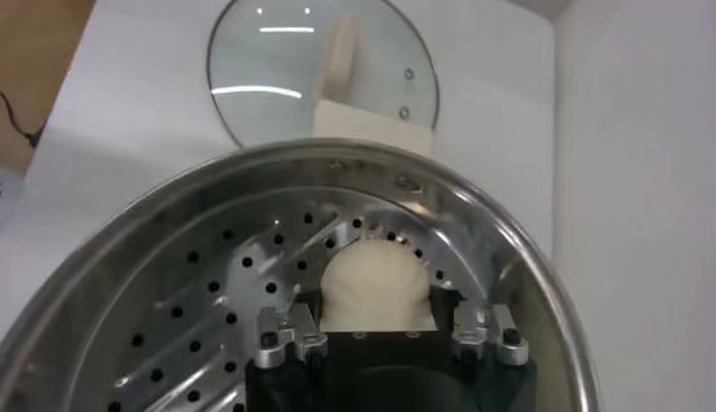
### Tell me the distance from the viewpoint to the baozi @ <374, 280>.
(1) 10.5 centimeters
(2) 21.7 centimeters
(2)

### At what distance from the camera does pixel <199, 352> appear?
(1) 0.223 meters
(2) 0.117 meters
(1)

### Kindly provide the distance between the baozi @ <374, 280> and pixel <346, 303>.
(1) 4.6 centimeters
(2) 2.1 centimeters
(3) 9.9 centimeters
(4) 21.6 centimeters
(2)

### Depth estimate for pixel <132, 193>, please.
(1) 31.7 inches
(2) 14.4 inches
(2)

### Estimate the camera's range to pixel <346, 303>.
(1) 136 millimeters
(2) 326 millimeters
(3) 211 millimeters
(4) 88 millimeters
(3)

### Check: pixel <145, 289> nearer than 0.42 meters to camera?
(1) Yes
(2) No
(1)

